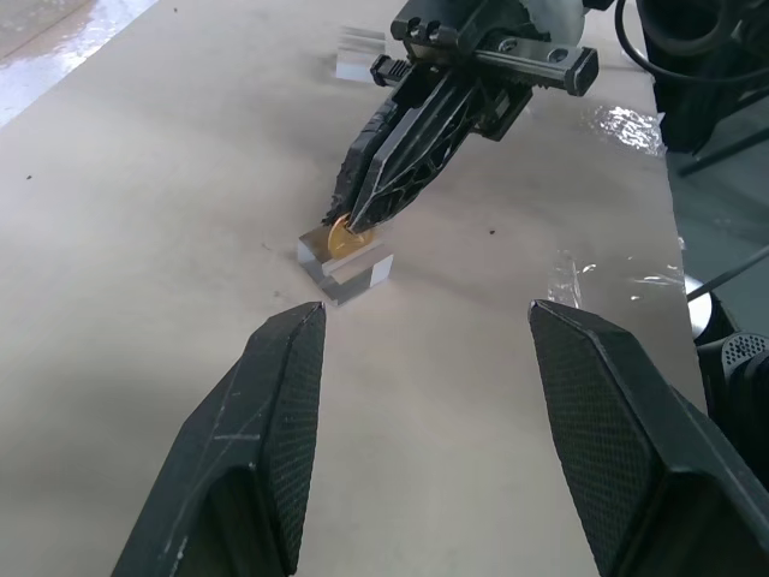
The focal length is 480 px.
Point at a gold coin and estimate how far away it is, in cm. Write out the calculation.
Pixel: (343, 241)
Edges: (333, 225), (358, 249)
Size in pixels = sqrt((358 - 333)^2 + (249 - 225)^2) = 35 px
Actual size ≈ 1.4 cm
Depth = focal length * actual size / size in pixels = 480 * 1.4 / 35 = 19.2 cm
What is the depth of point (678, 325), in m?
0.214
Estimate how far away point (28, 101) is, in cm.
22.9
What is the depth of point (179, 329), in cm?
17.2
